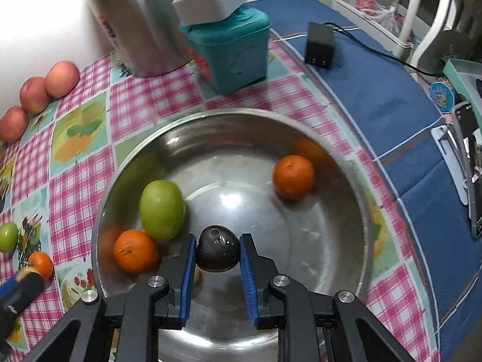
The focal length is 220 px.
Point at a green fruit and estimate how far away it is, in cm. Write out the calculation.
Location: (161, 203)
Edge pixels: (162, 180), (162, 239)
Apparent span = 239 - 180 = 59 px
True span: about 4.8 cm
Distance = focal length * true span / apparent span = 220 * 4.8 / 59 = 17.9 cm
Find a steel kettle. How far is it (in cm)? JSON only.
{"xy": [145, 38], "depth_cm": 22.4}
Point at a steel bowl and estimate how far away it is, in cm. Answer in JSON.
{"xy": [220, 157], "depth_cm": 20.9}
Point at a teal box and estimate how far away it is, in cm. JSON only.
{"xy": [228, 49], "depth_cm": 18.0}
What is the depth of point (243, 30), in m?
0.164
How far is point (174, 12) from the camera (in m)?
0.208
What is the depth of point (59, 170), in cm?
25.3
